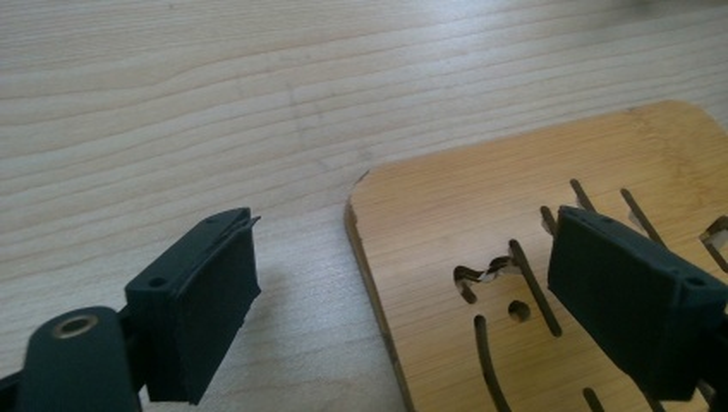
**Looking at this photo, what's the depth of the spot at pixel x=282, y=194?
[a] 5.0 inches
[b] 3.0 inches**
[a]

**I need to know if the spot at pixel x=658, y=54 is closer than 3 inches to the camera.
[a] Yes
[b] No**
[b]

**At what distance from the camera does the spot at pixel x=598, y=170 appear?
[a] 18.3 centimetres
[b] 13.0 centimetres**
[b]

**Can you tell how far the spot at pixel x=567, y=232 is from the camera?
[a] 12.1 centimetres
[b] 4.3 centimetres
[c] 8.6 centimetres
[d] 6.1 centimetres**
[c]

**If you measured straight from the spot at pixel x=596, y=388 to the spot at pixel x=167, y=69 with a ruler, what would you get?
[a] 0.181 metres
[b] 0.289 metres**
[a]

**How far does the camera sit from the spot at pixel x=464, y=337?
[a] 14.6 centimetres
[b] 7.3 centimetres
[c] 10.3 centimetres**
[c]

